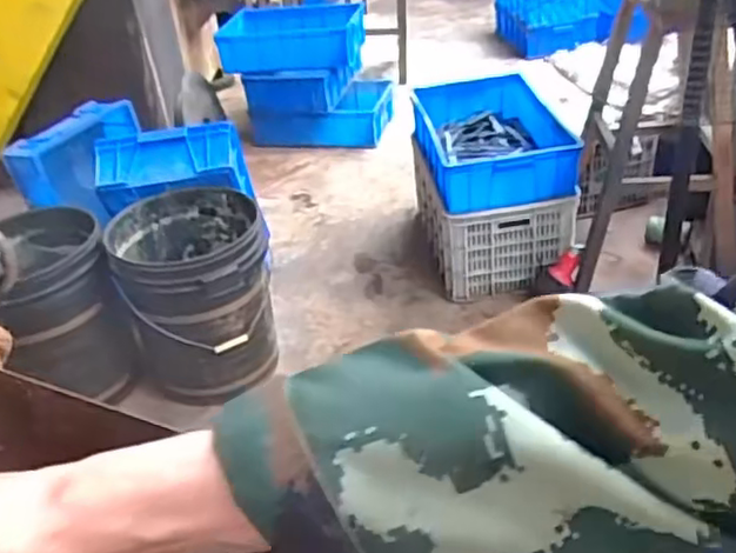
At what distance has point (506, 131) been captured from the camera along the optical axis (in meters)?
2.315

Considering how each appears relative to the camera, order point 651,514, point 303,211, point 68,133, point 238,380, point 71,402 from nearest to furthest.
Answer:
point 651,514, point 71,402, point 238,380, point 68,133, point 303,211

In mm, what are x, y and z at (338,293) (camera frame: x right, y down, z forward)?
(-90, 51, 2250)

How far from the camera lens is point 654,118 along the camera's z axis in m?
2.425

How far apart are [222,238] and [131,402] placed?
49.3 cm

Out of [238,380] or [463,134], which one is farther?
[463,134]

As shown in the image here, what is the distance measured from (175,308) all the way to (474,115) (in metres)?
1.154

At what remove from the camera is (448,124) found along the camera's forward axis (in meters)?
2.321

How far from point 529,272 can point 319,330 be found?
62.7 centimetres

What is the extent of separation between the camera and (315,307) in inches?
86.94

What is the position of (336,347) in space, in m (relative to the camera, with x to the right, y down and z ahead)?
(-0.088, 0.202, 2.125)

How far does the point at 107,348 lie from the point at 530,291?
1.188 metres

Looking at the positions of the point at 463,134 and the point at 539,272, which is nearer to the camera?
the point at 539,272

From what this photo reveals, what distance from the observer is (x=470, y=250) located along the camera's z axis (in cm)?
205.7

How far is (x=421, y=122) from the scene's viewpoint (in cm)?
226.2

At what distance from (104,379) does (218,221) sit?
50.0 cm

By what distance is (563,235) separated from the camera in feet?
6.756

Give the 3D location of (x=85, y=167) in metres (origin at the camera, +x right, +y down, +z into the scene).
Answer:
(-0.853, -0.328, 2.256)

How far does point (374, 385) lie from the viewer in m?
0.301

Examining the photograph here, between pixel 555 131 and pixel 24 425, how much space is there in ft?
6.953

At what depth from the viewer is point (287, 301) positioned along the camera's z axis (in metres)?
2.291

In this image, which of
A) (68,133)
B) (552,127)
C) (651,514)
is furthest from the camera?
(552,127)

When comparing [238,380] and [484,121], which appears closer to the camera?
[238,380]
